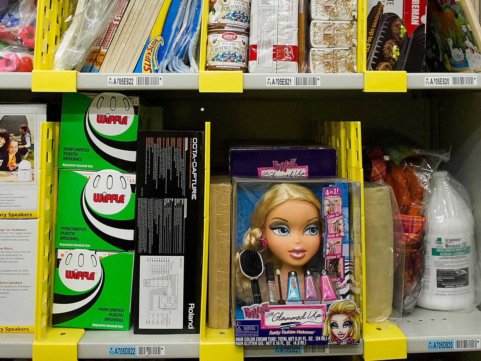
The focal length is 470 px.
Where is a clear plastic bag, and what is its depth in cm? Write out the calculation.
Position in the image: (409, 203)
Edge pixels: (405, 147), (413, 308)
Size in pixels = √((413 − 405)² + (308 − 147)²) = 161 px
Real size ≈ 34.3 cm
Distance = focal length × real size / size in pixels = 470 × 34.3 / 161 = 100.1 cm
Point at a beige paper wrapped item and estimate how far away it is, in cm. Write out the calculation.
Position in the image: (219, 253)
Edge pixels: (218, 327), (221, 176)
Size in pixels = √((221 − 218)² + (327 − 176)²) = 151 px
Real size ≈ 29.4 cm
Distance = focal length × real size / size in pixels = 470 × 29.4 / 151 = 91.5 cm
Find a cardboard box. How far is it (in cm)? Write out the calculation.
Position in the image: (168, 233)
Edge pixels: (167, 333), (170, 132)
Size in pixels = √((170 − 167)² + (333 − 132)²) = 201 px
Real size ≈ 39.2 cm
Distance = focal length × real size / size in pixels = 470 × 39.2 / 201 = 91.7 cm
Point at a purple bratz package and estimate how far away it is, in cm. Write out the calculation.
Position in the image: (295, 261)
Edge pixels: (294, 179), (296, 344)
Size in pixels = √((296 − 294)² + (344 − 179)²) = 165 px
Real size ≈ 31.1 cm
Distance = focal length × real size / size in pixels = 470 × 31.1 / 165 = 88.6 cm
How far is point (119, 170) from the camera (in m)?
0.927
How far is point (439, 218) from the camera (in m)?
0.966
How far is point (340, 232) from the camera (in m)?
0.883
